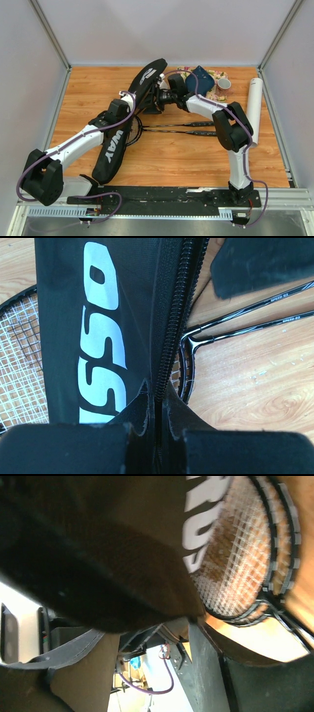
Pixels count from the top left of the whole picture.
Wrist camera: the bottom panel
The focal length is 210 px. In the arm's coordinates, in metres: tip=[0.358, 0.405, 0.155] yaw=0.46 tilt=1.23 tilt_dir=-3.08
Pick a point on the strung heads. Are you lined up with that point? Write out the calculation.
Strung heads: pixel (242, 559)
Going straight down, the gripper lands at: (285, 585)
Error right in the picture ≈ -0.059 m
Error up in the picture ≈ 0.004 m
Picture right, in the arm's axes = (cos(yaw), sin(yaw)) = (cos(0.46), sin(0.46)) = (0.896, 0.444)
Picture up, in the arm's axes = (-sin(yaw), cos(yaw)) = (-0.444, 0.896)
Move = error right · picture right + error up · picture up = -0.059 · (0.896, 0.444) + 0.004 · (-0.444, 0.896) = (-0.055, -0.023) m
New position = tip + move = (0.358, 0.405) + (-0.055, -0.023) = (0.303, 0.382) m
Length of the move = √((-0.055)² + (-0.023)²) = 0.060 m
Lined up (within 0.02 m)? 0.060 ≥ 0.02, so no
